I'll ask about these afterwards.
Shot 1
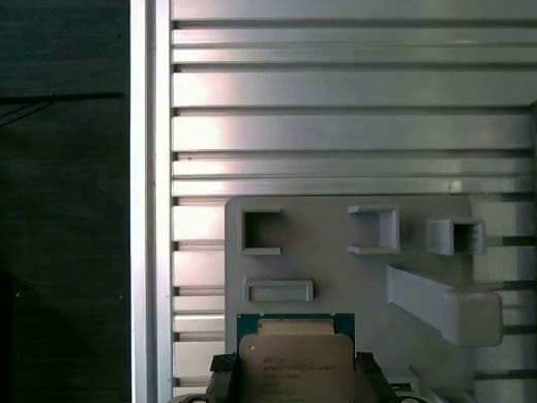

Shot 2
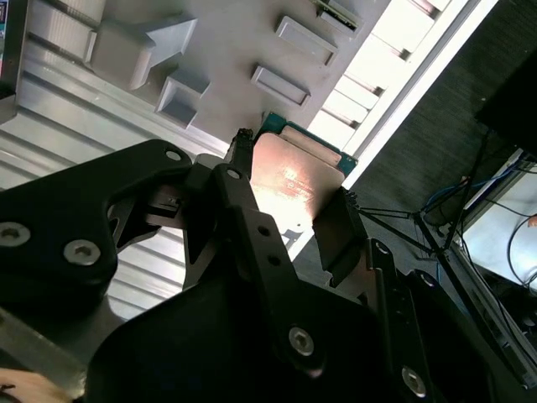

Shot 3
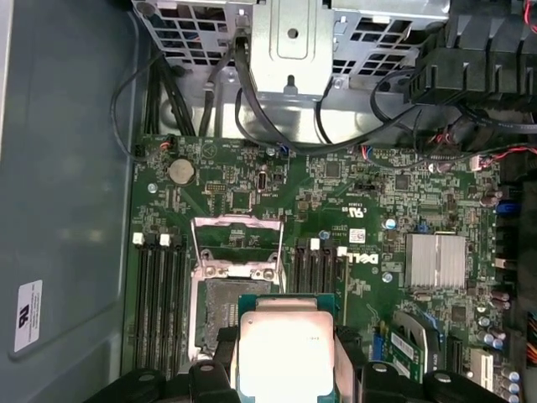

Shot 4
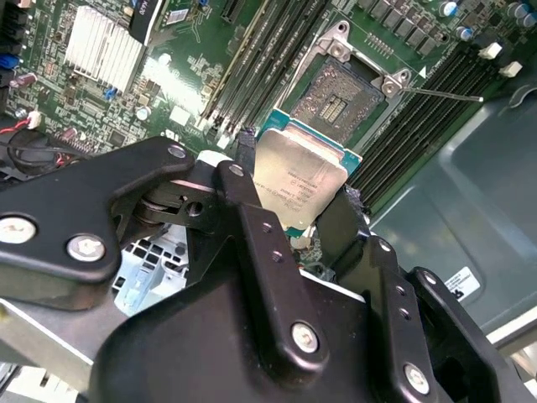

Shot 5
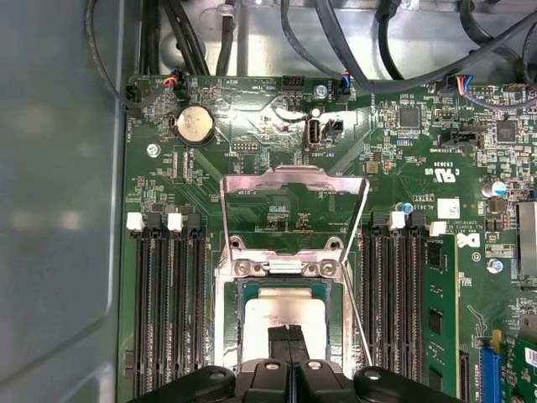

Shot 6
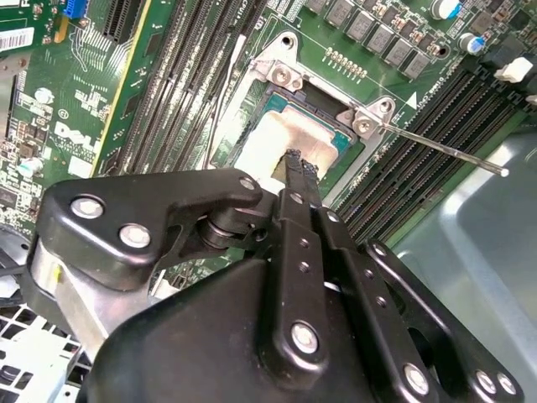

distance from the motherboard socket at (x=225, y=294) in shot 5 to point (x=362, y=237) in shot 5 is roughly 8.2 cm
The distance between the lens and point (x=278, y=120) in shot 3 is 28.8 cm.
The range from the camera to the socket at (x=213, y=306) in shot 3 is 26.4 cm.
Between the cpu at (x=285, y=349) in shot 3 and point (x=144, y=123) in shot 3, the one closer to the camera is the cpu at (x=285, y=349) in shot 3.
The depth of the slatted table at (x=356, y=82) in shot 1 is 37.2 cm.
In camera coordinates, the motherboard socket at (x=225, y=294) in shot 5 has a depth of 18.1 cm.
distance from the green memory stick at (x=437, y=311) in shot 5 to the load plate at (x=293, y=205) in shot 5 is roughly 9.1 cm
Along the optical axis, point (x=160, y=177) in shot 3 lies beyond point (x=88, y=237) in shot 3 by 6.1 cm.
